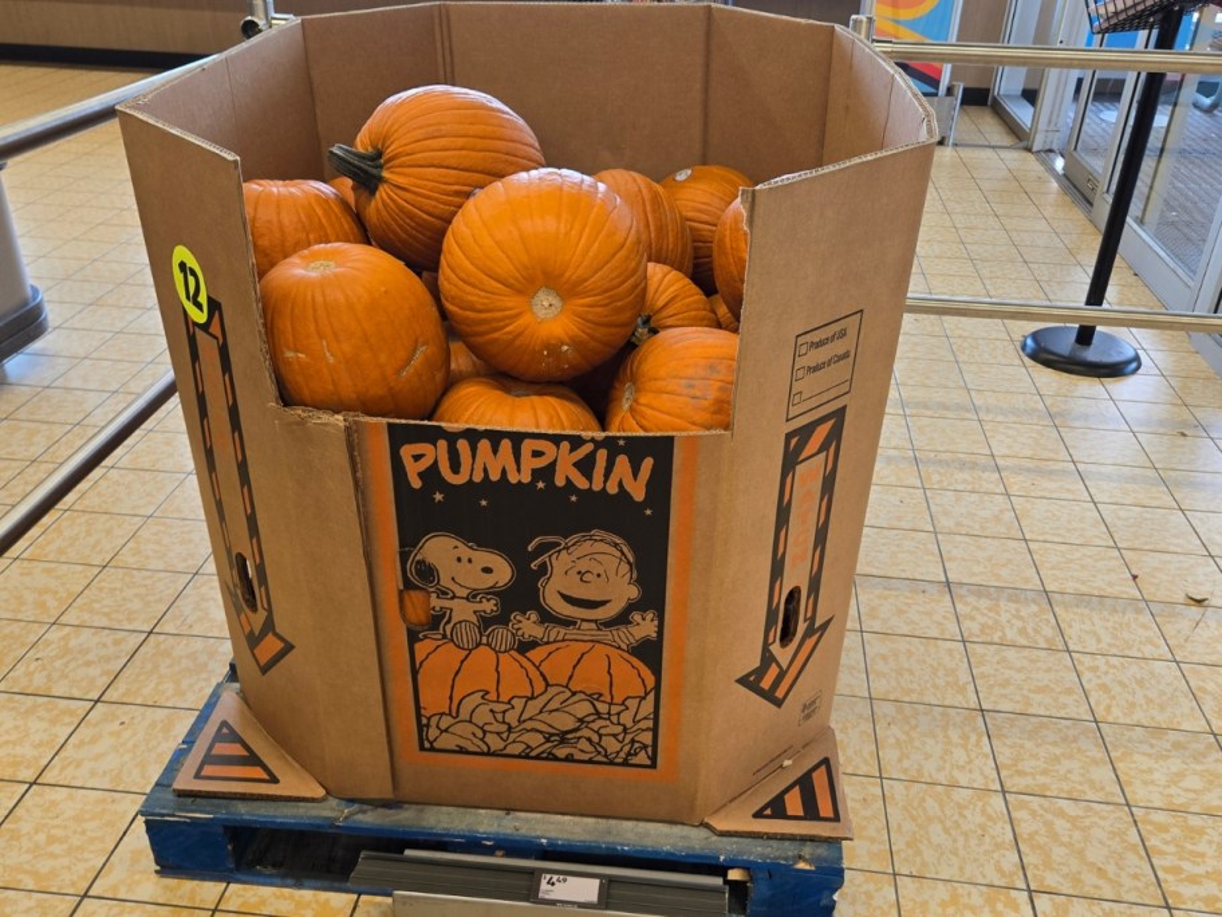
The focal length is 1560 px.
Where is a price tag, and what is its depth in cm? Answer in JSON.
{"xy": [570, 890], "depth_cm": 213.6}
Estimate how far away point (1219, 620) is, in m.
3.032
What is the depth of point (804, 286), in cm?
185.6
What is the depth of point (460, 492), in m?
1.892
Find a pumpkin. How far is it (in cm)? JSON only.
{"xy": [543, 274], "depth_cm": 206.1}
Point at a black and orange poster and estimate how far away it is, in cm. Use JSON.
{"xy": [533, 591], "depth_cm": 194.6}
